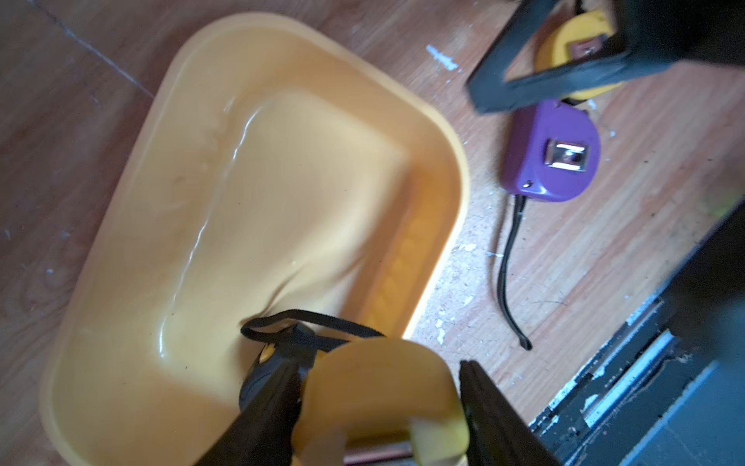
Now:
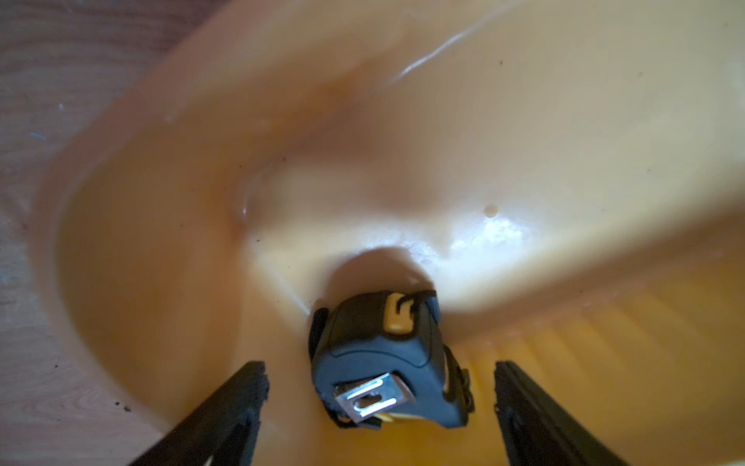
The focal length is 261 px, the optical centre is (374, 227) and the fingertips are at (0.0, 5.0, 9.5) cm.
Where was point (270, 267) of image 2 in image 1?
[201, 379]
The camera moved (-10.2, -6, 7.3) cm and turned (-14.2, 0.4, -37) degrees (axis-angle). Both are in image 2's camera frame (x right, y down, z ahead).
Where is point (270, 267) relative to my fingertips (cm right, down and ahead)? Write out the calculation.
In image 1: (201, 379)
Lens distortion: small
Without the rotation = (201, 379) rotated by (14.2, -0.4, 37) degrees = (173, 183)
Shift in x = 173 - 270 = -97 px
Pixels from centre = 173 - 374 = -201 px
Depth = (focal length * move right - pixels from centre * move ahead) / shift = (261 * (-10.2) - (-201) * 7.3) / (-97) = (-2662.2 - (-1467.3)) / (-97) = -1194.9 / (-97) = 12.3 cm
Right of the camera = (x - centre x) * depth / focal length = (270 - 374) * 12.3 / 261 = -4.9 cm
Down from the camera = (y - centre y) * depth / focal length = (267 - 227) * 12.3 / 261 = 1.9 cm
From the fingertips = (right, down, depth) - fingertips = (-4.9, 1.9, 12.3) - (0.0, 5.0, 9.5) = (-4.9, -3.1, 2.8) cm
Between the fingers? no
